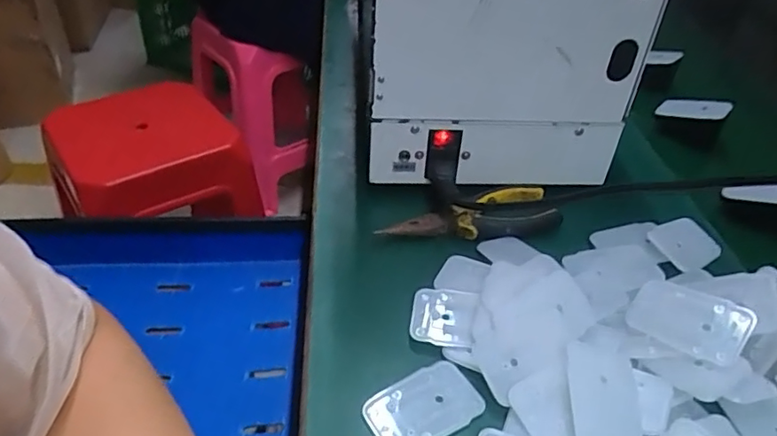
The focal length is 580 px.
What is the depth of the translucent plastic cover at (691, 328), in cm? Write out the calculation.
Edge pixels: (635, 296), (746, 343)
True size ≈ 7.9 cm
Size in the image = √((746 - 635)² + (343 - 296)²) = 121 px
Depth = focal length × true size / size in the image = 580 × 7.9 / 121 = 37.9 cm
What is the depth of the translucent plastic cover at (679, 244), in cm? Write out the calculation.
Edge pixels: (663, 223), (706, 266)
True size ≈ 5.0 cm
Size in the image = √((706 - 663)² + (266 - 223)²) = 61 px
Depth = focal length × true size / size in the image = 580 × 5.0 / 61 = 47.5 cm
